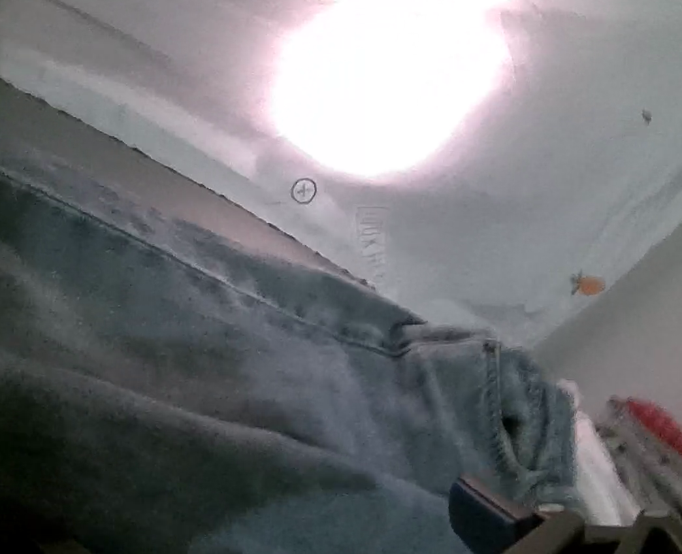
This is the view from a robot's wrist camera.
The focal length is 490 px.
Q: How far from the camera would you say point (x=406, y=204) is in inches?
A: about 20.9 inches
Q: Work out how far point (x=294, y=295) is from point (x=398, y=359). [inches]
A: about 3.1 inches
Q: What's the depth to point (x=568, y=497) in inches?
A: about 12.2 inches
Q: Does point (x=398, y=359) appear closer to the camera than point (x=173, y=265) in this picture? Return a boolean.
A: false
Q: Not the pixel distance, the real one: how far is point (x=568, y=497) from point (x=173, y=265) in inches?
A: about 12.4 inches
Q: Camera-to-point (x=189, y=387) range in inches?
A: about 7.6 inches
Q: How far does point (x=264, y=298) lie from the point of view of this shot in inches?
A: about 10.9 inches
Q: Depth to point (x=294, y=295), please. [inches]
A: about 11.5 inches
